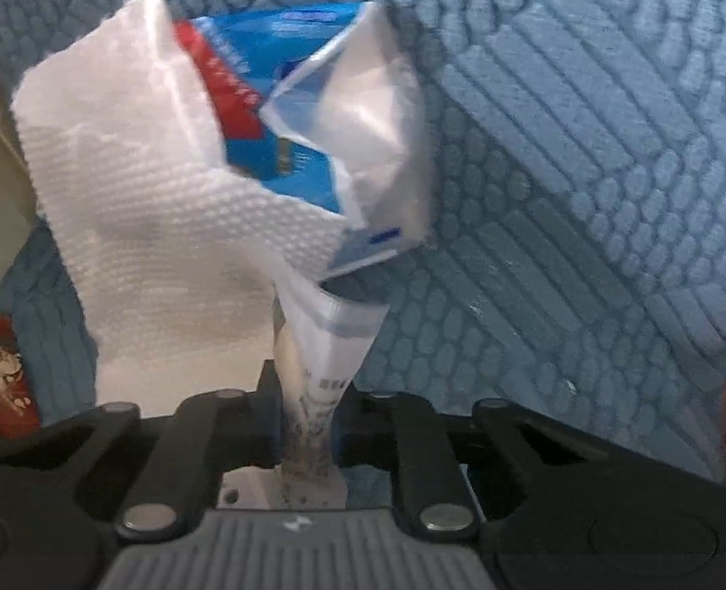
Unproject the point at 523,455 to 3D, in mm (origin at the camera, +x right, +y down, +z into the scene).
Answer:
(26, 25, 74)

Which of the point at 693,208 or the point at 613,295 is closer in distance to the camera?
the point at 693,208

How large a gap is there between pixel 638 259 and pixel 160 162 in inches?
6.83

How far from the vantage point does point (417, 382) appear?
18.7cm

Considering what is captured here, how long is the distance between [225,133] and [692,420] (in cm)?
20.2

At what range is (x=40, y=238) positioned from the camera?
9.18 inches

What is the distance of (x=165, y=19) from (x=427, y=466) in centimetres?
14.8

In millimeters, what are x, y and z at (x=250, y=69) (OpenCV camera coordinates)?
(-34, -70, 143)

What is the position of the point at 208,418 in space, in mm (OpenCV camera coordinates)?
(-26, 22, 83)

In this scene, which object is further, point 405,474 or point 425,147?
point 425,147

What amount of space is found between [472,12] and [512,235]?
0.089 m

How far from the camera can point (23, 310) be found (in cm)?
20.9

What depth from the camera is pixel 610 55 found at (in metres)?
0.124

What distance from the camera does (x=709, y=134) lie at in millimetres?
125

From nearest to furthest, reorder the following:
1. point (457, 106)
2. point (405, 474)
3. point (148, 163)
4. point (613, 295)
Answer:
point (405, 474), point (148, 163), point (457, 106), point (613, 295)

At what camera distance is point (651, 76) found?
0.123m

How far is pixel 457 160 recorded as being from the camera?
0.579 feet

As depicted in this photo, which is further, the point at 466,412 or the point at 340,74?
the point at 466,412

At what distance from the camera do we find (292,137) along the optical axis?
5.87 inches

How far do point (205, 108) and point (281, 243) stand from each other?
0.155ft

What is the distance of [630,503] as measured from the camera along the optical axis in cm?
5.9

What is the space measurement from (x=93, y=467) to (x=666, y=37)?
16.6cm

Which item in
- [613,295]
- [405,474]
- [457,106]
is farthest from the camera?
[613,295]
